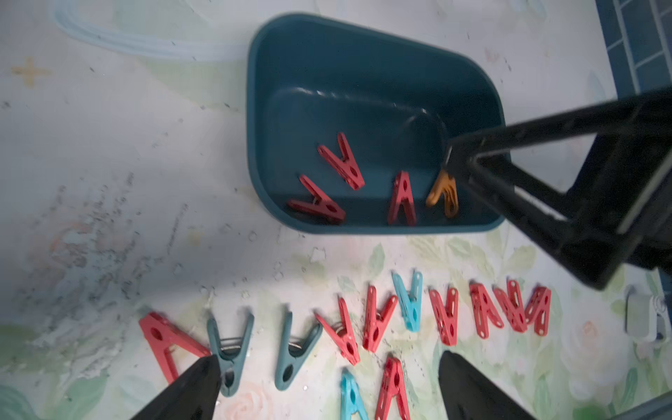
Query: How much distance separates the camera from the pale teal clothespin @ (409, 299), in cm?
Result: From the lens, the pale teal clothespin @ (409, 299) is about 24.8cm away.
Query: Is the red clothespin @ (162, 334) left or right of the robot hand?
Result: The side of the gripper that the red clothespin @ (162, 334) is on is the left.
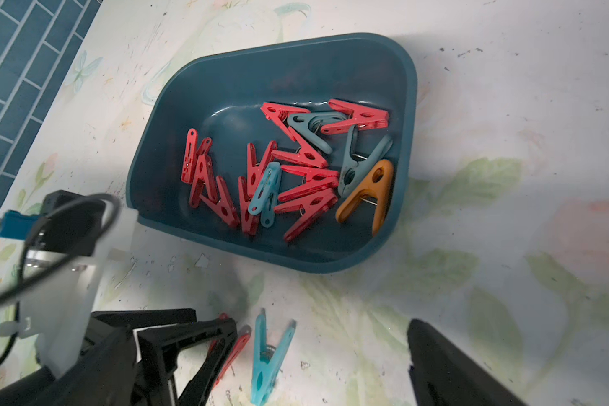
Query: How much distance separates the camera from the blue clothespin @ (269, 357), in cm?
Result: From the lens, the blue clothespin @ (269, 357) is about 22.2cm away.
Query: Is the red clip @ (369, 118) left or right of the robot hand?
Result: The side of the gripper that the red clip @ (369, 118) is on is the right.
